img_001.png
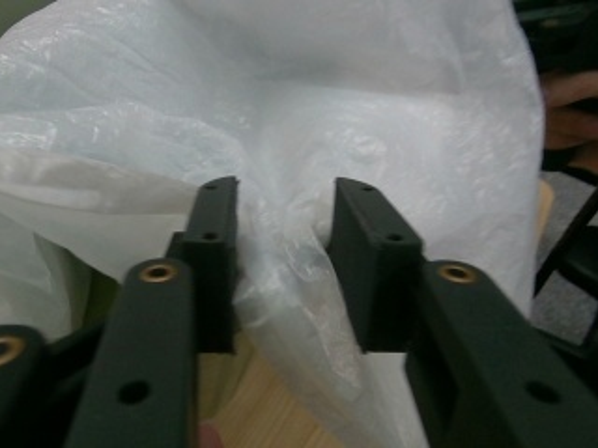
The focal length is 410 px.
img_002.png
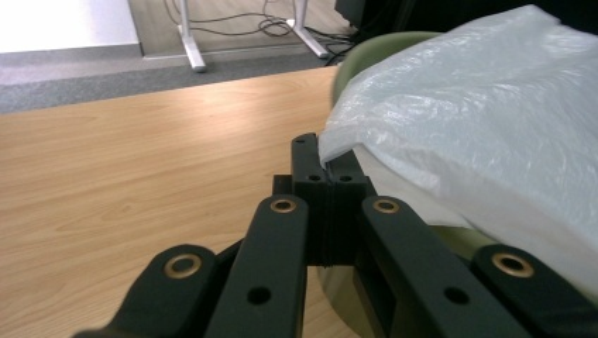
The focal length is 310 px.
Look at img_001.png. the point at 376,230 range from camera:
8.3cm
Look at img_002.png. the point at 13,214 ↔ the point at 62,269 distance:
8.7cm
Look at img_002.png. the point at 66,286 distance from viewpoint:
26.2cm
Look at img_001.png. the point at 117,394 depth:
4.8cm
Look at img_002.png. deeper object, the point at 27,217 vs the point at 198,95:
the point at 198,95
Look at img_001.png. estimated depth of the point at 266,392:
27.6cm
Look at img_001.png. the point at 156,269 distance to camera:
7.3cm
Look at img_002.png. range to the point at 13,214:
29.8cm
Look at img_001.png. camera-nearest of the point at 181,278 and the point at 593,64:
the point at 181,278
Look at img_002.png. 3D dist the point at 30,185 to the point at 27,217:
4.3cm
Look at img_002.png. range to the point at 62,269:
27.1cm
